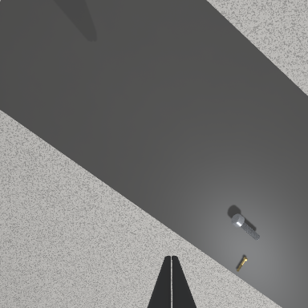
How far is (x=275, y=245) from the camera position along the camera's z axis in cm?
31.9

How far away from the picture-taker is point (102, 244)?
334mm

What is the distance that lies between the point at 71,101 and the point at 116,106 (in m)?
0.049

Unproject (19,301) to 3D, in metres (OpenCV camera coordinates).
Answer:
(-0.191, 0.209, 0.370)

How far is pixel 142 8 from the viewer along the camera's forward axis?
24.9 cm

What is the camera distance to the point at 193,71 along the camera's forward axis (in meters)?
0.263

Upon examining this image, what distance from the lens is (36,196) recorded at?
31.8 centimetres

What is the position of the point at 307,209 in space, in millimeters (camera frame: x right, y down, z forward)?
(190, 68, 301)

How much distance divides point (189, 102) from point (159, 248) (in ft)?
0.627

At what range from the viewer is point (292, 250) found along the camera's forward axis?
0.320 m

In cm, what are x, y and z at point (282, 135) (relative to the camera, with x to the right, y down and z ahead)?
(14.5, -2.1, 27.6)

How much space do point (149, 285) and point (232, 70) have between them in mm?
299

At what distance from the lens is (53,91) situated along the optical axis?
0.915 ft

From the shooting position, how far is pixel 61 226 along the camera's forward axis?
32.9cm

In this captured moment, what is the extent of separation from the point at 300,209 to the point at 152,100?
0.224 metres

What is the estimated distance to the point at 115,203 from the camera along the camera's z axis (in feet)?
1.033
